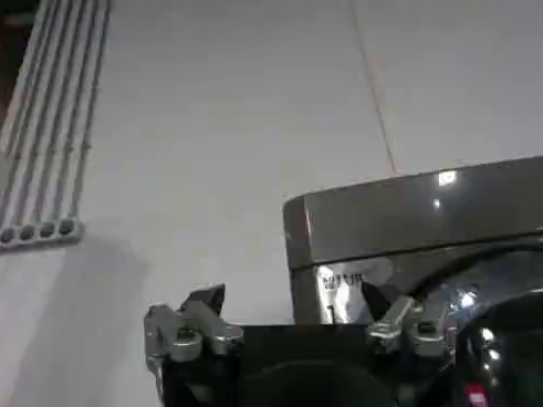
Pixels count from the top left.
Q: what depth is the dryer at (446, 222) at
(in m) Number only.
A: 0.605
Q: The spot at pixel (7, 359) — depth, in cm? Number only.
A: 145.5
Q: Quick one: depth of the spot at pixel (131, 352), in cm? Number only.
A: 141.5
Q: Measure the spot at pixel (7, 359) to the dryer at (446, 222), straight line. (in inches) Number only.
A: 66.7
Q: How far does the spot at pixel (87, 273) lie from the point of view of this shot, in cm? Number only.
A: 161.1
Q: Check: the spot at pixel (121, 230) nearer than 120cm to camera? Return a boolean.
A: False
